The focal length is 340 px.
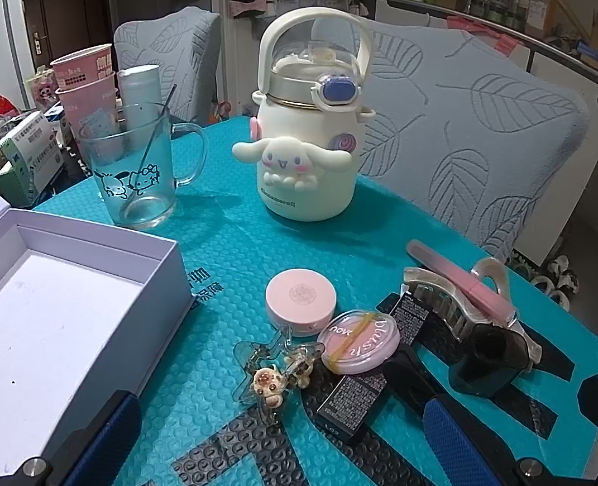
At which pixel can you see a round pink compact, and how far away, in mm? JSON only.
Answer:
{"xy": [302, 302], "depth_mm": 233}

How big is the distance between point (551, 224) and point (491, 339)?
1.438m

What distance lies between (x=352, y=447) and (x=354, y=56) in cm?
29.5

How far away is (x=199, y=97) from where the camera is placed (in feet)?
1.891

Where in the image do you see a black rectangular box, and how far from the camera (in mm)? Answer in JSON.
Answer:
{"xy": [351, 403], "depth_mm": 180}

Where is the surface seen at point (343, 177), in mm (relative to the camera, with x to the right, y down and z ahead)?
(39, -58, 295)

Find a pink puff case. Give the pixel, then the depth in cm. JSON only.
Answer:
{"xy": [359, 344], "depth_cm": 20.1}

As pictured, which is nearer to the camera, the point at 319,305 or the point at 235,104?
the point at 319,305

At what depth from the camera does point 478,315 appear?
21.5 centimetres

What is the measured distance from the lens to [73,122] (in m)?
0.371

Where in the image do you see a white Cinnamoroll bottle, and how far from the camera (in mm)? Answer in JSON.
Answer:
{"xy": [309, 140], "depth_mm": 265}

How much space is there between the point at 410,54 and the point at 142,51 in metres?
0.631

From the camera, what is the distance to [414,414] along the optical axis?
19.3 centimetres

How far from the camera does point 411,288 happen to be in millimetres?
252

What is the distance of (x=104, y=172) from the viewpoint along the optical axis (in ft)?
0.858

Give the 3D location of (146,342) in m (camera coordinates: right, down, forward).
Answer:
(-0.096, 0.061, 0.193)

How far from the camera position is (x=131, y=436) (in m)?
0.083

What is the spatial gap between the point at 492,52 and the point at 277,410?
1.753 ft

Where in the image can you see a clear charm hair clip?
[276, 380]

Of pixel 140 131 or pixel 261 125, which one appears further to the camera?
pixel 261 125

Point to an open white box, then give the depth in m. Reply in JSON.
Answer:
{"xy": [19, 319], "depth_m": 0.222}

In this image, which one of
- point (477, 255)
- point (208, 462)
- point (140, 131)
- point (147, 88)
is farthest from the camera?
point (147, 88)

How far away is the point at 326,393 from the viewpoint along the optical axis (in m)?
0.204
